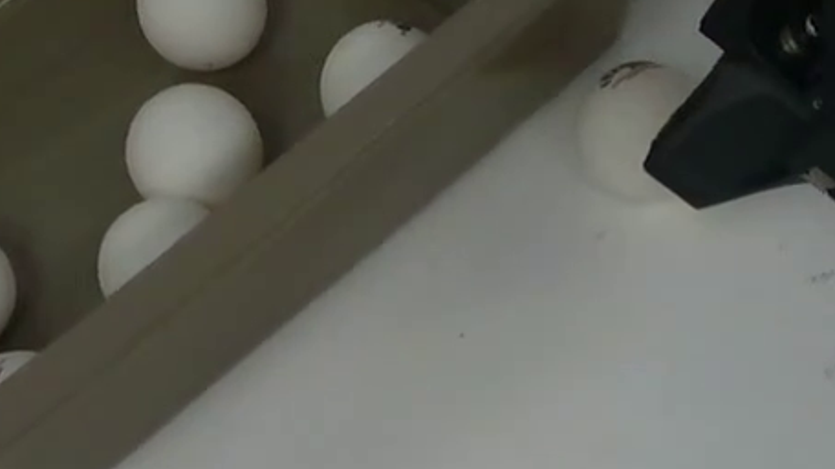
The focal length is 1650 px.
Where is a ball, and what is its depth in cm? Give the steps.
Position in the image: (621, 129)
Edge pixels: (612, 194), (644, 60)
Apparent size = √((644 − 612)² + (194 − 60)²) = 138 px
Real size ≈ 3.8 cm
Depth = focal length × real size ÷ apparent size = 1650 × 3.8 ÷ 138 = 45.4 cm
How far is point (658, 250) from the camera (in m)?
0.484
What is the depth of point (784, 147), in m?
0.396
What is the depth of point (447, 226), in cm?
49.7
